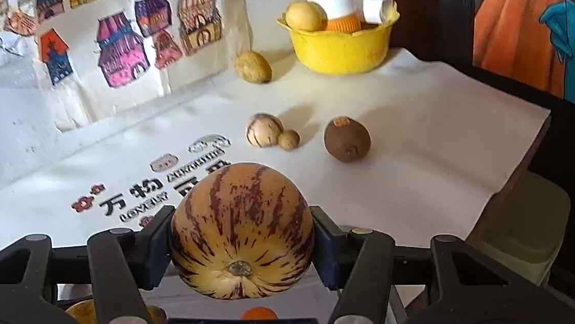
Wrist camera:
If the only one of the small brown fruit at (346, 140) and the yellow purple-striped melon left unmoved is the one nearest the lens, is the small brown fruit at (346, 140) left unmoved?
no
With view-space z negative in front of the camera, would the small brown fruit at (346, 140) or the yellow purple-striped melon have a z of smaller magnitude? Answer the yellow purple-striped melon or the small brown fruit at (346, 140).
the yellow purple-striped melon
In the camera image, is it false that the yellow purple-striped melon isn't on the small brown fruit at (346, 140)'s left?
yes
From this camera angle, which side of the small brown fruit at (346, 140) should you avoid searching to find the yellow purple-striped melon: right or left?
right
